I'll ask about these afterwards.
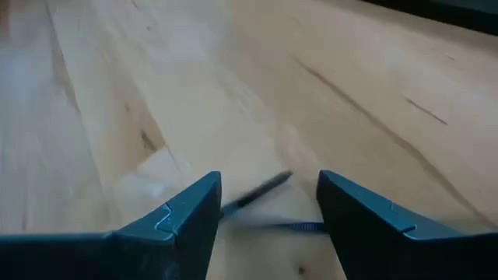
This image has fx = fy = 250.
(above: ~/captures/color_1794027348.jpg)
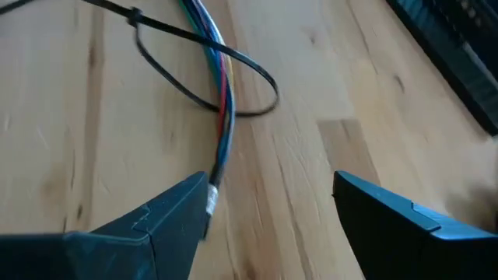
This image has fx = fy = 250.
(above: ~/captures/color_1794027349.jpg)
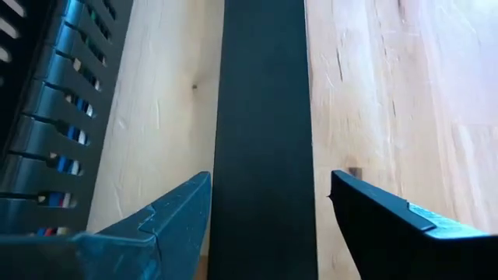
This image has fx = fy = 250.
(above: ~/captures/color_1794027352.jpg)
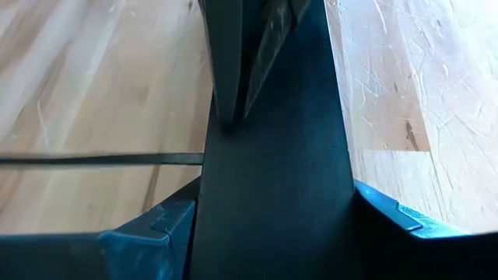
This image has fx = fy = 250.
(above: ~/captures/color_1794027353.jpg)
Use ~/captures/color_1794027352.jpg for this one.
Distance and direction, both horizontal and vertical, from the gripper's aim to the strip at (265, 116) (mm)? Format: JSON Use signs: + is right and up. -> {"right_mm": -2, "up_mm": 19}
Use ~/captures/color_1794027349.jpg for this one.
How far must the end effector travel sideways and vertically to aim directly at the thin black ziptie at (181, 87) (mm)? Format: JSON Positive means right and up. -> {"right_mm": -63, "up_mm": 25}
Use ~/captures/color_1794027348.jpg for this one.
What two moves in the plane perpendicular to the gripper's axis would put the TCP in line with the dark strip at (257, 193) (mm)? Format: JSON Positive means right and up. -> {"right_mm": -7, "up_mm": -6}
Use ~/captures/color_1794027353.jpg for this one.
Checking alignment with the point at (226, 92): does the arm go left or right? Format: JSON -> {"answer": "left"}
